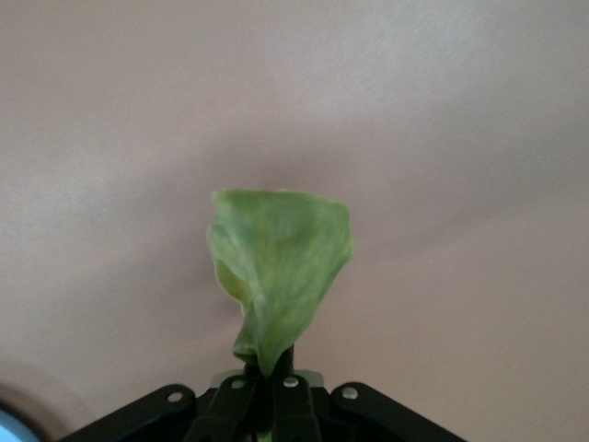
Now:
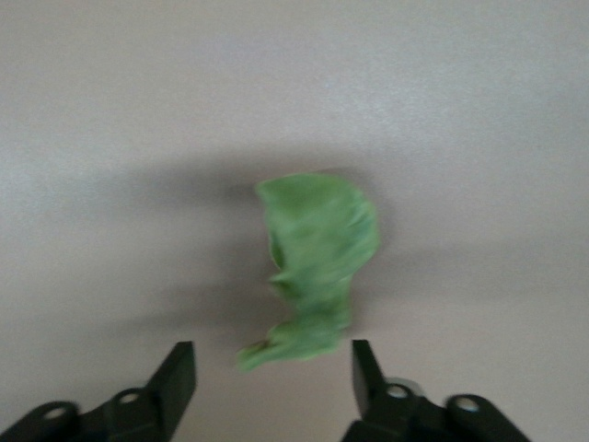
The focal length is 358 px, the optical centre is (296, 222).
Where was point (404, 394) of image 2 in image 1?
on the gripper
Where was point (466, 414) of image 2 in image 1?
on the gripper
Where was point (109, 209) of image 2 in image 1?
[375, 57]
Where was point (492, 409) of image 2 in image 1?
on the gripper
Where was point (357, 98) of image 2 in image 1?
out of view
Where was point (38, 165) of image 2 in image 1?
[306, 31]
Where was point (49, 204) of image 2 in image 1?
[319, 67]
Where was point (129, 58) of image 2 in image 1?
out of view
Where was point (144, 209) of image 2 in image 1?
[407, 48]
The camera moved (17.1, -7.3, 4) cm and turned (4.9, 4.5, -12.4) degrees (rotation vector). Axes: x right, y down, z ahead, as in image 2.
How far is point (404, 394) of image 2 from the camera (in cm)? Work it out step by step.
Same point in image 1: it moves with the camera, so can't triangulate
Estimated depth ≈ 10.8 cm
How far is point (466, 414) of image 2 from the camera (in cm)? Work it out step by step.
Same point in image 1: it moves with the camera, so can't triangulate
Estimated depth ≈ 9.7 cm
